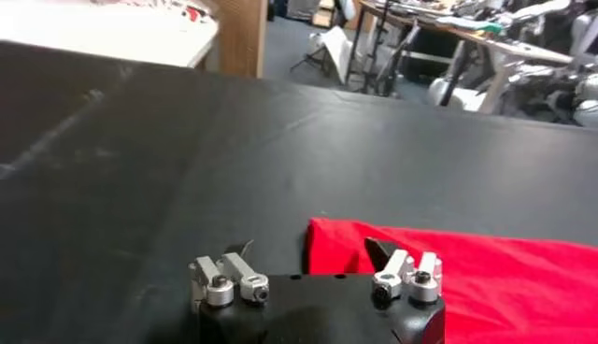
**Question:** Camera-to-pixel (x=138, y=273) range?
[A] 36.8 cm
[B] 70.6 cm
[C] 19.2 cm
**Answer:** C

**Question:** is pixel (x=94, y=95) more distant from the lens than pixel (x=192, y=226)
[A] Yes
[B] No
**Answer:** A

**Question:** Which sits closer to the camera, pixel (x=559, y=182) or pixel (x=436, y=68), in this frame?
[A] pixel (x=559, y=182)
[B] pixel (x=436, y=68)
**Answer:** A

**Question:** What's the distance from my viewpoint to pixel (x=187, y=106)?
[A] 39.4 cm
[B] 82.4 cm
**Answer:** A

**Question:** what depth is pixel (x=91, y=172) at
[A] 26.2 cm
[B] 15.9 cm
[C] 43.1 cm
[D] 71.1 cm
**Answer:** A

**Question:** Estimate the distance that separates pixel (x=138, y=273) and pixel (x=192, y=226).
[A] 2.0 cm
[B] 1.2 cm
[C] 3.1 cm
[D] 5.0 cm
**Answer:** D

